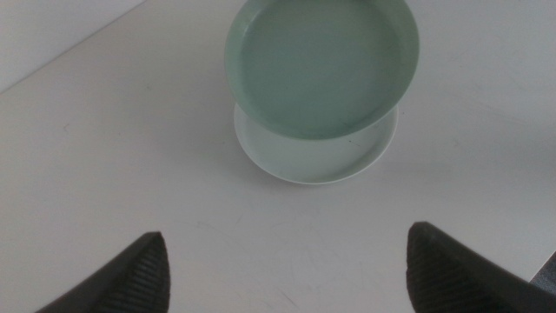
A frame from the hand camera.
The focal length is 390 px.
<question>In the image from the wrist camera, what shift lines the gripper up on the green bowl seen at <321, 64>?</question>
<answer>0.042 m to the right, 0.008 m up</answer>
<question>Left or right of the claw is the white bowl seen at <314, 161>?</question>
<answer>right</answer>
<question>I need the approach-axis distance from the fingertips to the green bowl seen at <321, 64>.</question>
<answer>around 0.315 m</answer>
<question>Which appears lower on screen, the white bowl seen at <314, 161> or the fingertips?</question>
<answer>the fingertips</answer>
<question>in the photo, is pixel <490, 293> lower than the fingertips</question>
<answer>yes</answer>
